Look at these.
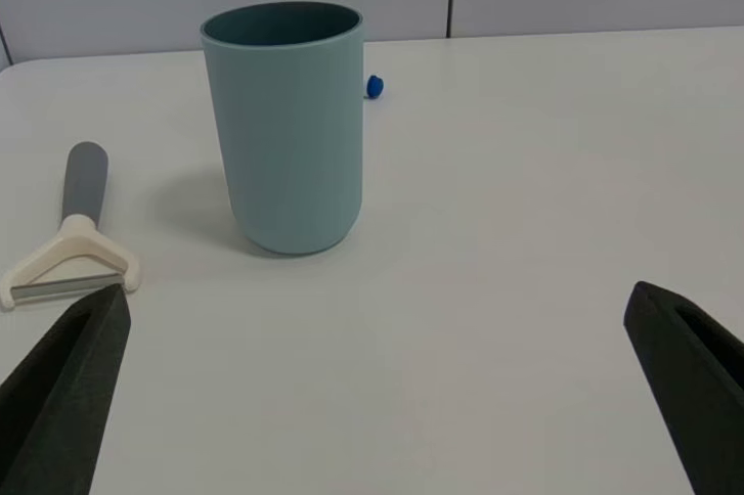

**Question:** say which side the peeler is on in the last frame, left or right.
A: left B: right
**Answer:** A: left

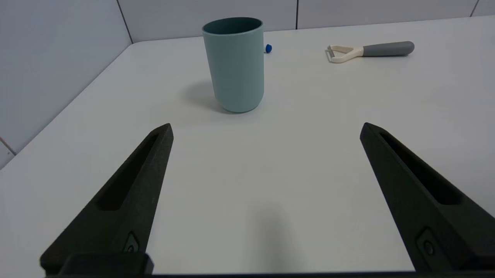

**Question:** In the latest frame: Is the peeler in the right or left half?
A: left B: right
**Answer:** B: right

